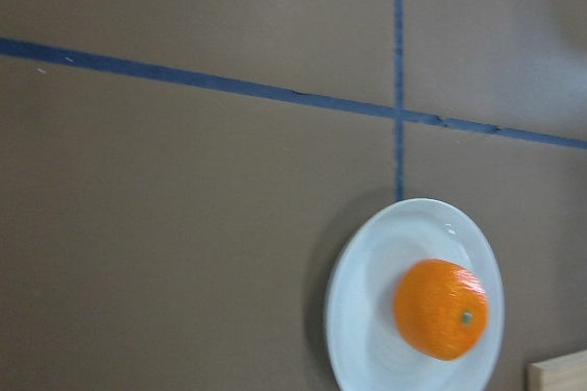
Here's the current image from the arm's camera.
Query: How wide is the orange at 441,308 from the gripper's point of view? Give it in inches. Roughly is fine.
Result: 3 in
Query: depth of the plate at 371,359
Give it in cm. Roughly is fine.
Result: 39 cm
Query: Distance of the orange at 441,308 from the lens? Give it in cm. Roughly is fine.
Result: 37 cm
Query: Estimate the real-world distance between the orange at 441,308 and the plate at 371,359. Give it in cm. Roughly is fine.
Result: 7 cm
